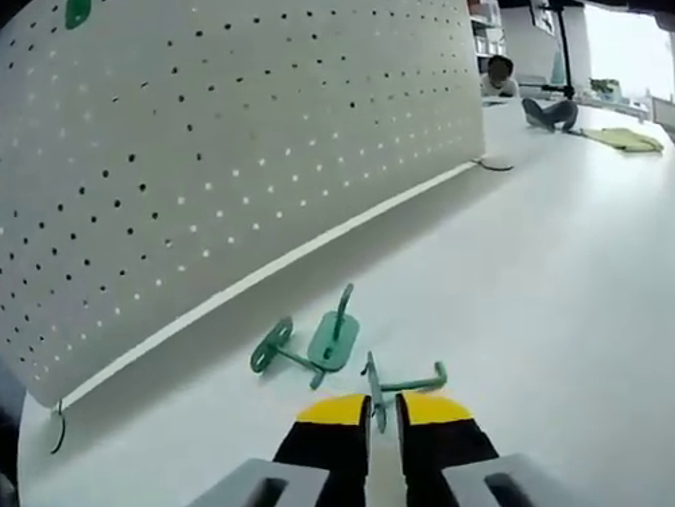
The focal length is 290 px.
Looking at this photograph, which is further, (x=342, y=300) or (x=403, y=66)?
(x=403, y=66)

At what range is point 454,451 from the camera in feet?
0.188

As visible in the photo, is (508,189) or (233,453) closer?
(233,453)

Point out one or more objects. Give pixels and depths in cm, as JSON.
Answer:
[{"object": "pegboard", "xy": [239, 132], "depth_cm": 21.3}, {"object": "green hook", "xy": [418, 384], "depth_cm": 13.6}]

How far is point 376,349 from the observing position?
0.547 ft

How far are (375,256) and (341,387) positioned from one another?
12.8 centimetres

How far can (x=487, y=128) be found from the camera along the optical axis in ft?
2.001

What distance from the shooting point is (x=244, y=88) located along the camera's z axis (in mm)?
199

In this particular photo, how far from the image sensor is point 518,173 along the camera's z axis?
0.340 m

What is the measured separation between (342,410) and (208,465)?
110 millimetres

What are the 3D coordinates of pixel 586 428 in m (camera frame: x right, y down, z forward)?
(0.116, 0.086, 0.077)

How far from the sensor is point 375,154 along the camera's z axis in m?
0.293

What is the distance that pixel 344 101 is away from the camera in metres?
0.251

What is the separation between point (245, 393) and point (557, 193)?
1.249ft

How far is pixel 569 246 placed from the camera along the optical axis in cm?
18.7

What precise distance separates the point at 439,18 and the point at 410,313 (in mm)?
366

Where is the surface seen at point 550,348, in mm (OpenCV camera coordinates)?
(121, 55, 124)

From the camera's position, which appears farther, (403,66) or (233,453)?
(403,66)
